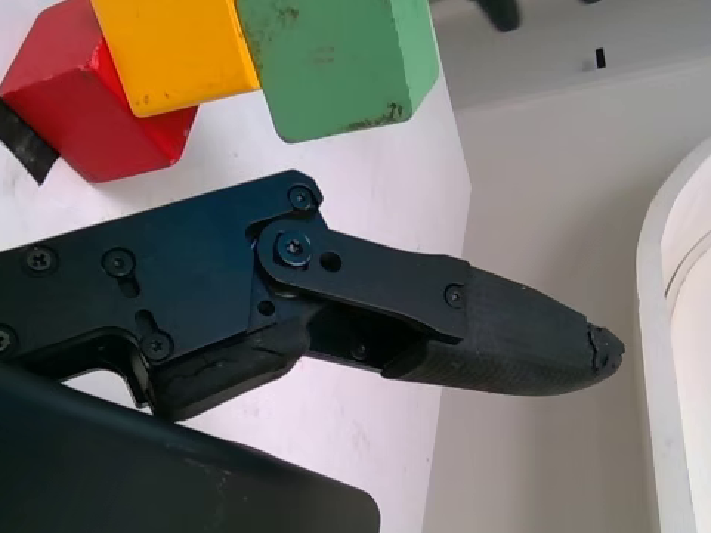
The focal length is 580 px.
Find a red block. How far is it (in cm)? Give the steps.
Pixel: (61, 83)
Opposite edges: (30, 33), (161, 167)
Size in the image = sqrt((161 - 30)^2 + (167 - 33)^2) = 187 px
Real size ≈ 6.8 cm
Distance from the camera = focal length * real size / size in the image = 580 * 6.8 / 187 = 21.1 cm
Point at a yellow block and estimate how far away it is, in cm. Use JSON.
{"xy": [179, 49], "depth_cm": 19.0}
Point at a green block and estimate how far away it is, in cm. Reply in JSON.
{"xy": [346, 61], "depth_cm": 18.3}
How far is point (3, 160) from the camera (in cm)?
21.6
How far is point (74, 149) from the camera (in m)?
0.230
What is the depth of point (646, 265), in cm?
62.8
